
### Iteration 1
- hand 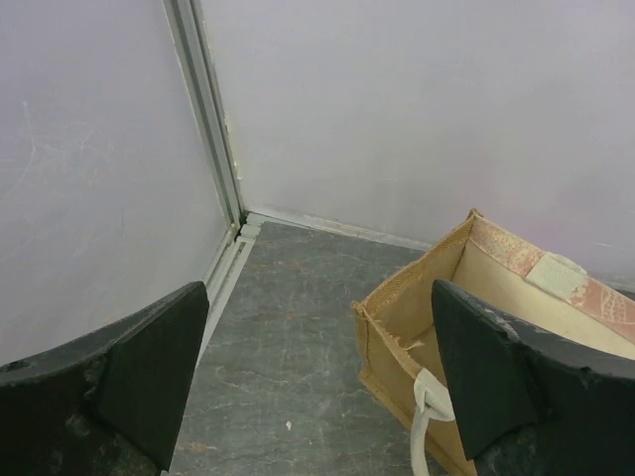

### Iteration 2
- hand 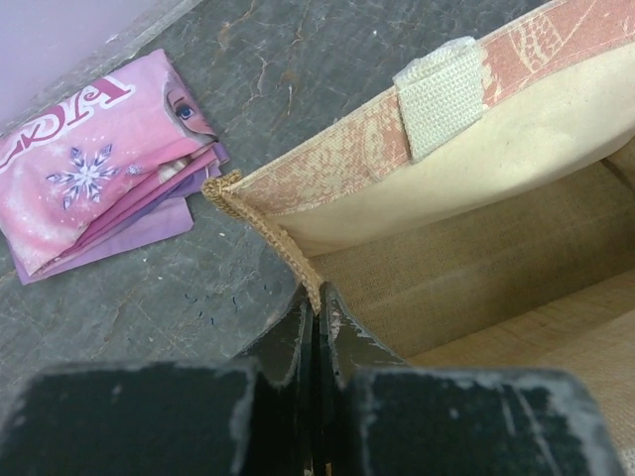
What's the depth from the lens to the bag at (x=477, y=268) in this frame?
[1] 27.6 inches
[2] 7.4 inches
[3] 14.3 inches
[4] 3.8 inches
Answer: [3]
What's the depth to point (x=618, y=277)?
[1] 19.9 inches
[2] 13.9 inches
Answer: [2]
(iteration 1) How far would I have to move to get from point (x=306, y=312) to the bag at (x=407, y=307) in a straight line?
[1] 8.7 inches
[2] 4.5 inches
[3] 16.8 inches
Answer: [1]
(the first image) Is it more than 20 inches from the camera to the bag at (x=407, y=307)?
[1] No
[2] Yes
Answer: [1]
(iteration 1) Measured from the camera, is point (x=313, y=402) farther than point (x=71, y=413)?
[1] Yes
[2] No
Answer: [1]
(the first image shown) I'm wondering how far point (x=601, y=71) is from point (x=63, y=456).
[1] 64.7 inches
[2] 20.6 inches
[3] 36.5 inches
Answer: [2]
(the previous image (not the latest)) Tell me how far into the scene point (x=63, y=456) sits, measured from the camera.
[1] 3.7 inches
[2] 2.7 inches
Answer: [2]
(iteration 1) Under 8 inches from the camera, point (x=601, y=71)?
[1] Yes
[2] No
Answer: [2]
